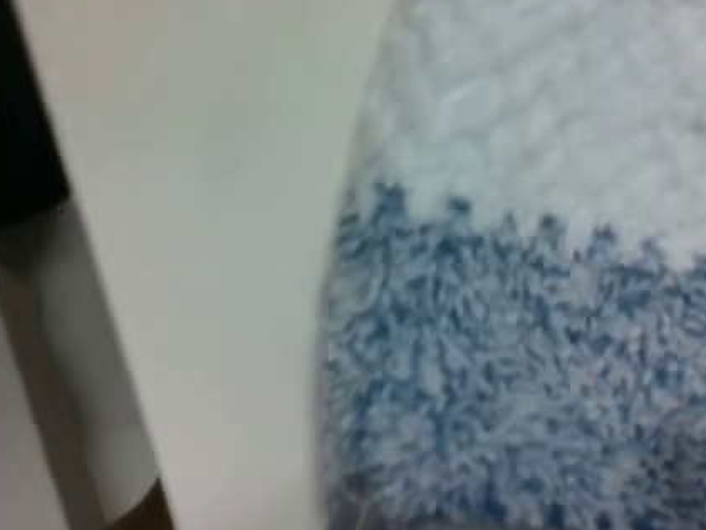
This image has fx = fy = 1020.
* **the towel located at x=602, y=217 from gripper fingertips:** 5.4 centimeters.
